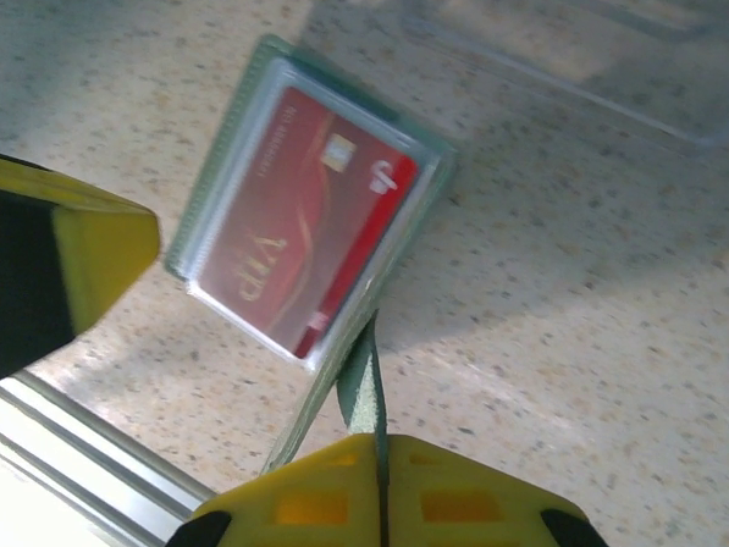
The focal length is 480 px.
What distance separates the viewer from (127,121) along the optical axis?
0.676ft

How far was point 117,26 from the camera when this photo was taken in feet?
0.651

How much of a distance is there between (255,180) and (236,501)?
13.5 cm

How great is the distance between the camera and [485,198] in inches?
6.49

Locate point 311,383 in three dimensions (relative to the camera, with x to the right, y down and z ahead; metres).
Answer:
(-0.022, 0.046, 0.198)

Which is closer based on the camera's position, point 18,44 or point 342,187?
point 342,187

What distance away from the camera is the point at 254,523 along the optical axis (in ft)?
0.198

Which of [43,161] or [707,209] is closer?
[707,209]

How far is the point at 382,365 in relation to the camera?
190 mm

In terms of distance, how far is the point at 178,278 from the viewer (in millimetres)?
213

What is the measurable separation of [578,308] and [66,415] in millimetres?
259

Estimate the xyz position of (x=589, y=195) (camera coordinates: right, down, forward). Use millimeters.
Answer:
(73, -25, 154)

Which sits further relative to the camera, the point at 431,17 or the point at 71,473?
the point at 71,473

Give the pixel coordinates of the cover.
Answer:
[359, 381]

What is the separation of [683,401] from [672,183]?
0.239ft

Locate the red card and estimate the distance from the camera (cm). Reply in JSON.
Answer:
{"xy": [301, 216], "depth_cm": 17.7}

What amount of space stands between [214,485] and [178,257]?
0.113m

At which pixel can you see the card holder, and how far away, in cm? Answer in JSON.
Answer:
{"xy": [216, 184], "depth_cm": 19.3}

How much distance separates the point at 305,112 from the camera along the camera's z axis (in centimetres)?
16.9

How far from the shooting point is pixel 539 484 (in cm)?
17.8
